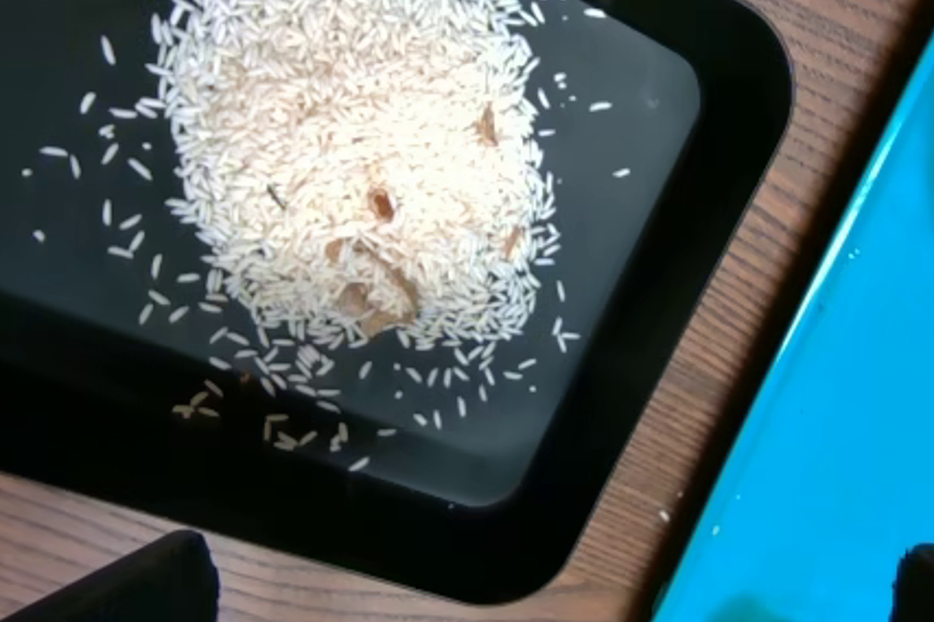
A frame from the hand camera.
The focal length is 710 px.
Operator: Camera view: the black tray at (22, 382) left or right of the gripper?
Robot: left
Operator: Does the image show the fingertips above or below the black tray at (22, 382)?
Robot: below
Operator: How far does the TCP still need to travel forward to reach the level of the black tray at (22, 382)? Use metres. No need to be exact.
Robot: 0.11 metres
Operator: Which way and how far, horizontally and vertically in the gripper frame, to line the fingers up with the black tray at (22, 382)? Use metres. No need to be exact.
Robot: left 0.16 metres / down 0.04 metres
